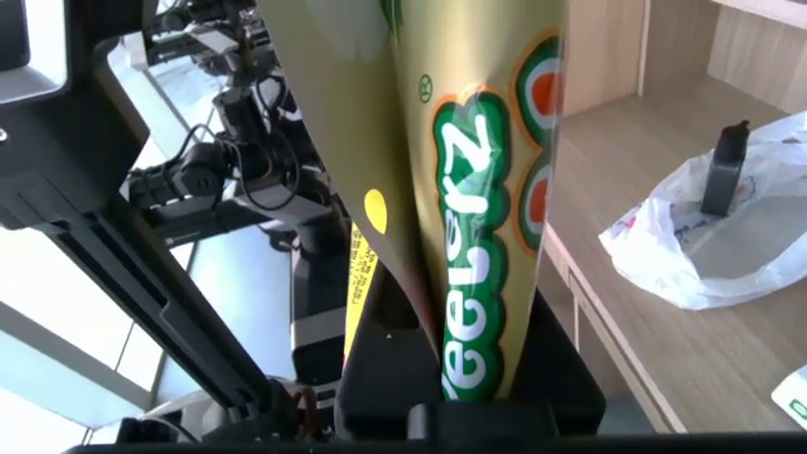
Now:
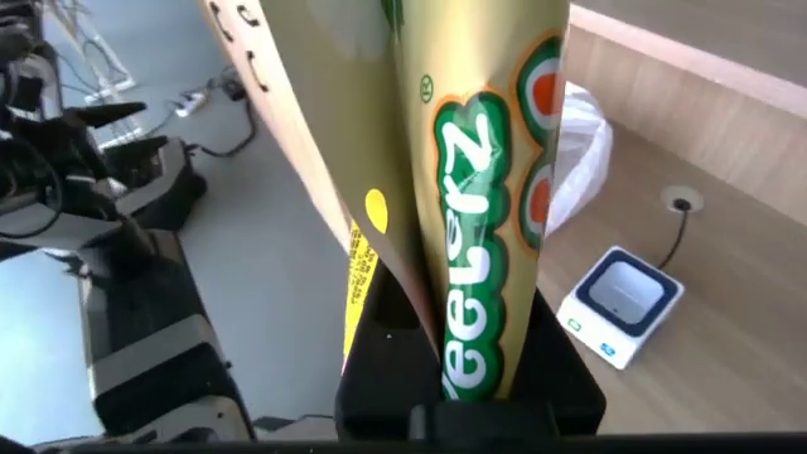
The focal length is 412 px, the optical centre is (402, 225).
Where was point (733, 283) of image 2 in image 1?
out of view
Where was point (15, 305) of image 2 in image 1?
[235, 263]
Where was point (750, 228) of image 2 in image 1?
out of view
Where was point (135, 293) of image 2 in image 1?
[334, 269]
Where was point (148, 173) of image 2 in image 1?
hidden
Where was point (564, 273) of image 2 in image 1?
[800, 326]
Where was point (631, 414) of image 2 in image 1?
out of view
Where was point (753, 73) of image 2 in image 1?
out of view
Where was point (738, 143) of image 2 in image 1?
out of view
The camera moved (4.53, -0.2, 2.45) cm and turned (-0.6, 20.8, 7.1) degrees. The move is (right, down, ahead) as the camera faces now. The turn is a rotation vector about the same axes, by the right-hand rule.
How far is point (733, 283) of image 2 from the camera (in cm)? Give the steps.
In image 1: out of view, so can't triangulate
Estimated depth ≈ 56.4 cm
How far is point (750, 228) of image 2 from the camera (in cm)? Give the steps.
In image 1: out of view, so can't triangulate
Estimated depth ≈ 60.3 cm
